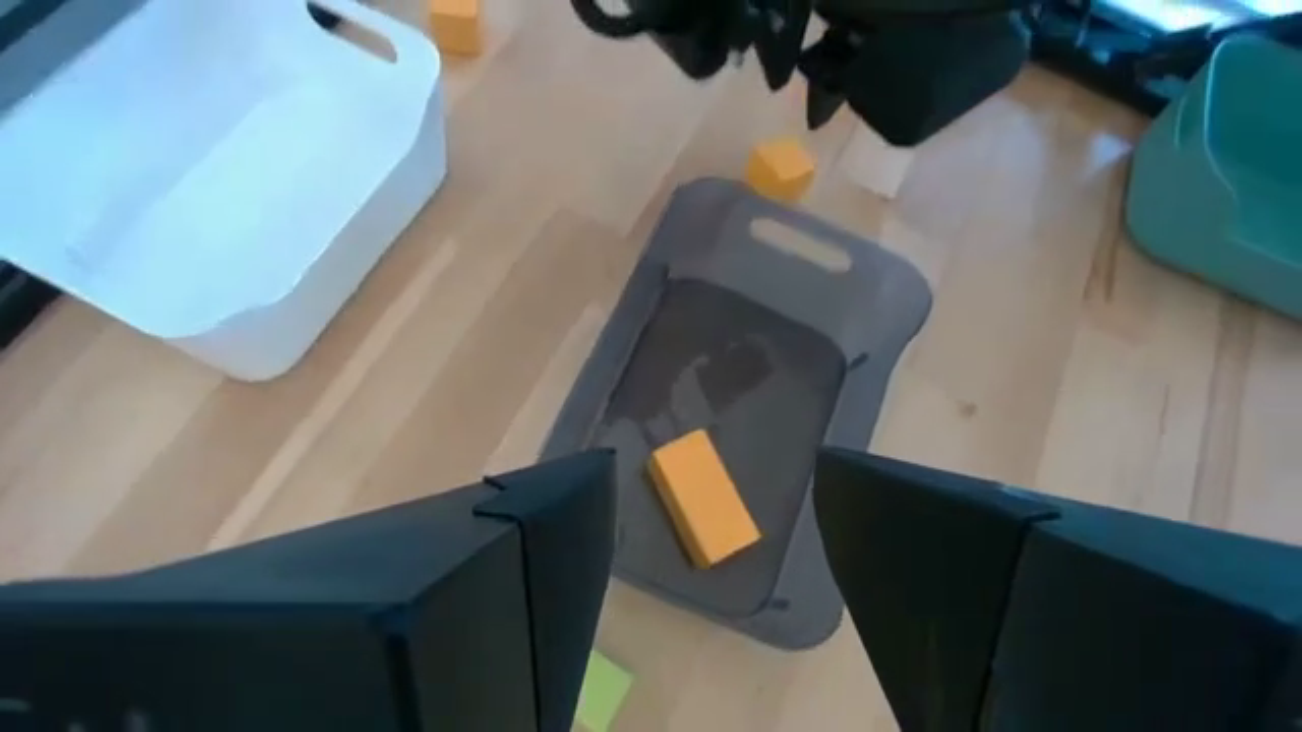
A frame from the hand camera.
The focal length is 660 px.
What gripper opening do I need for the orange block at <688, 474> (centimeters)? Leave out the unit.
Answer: 3.3
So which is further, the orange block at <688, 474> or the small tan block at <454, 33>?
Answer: small tan block
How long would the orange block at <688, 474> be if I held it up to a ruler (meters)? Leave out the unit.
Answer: 0.059
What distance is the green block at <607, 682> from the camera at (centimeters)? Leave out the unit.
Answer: 30.1
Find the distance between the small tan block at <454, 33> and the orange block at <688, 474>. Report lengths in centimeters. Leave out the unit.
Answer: 33.0
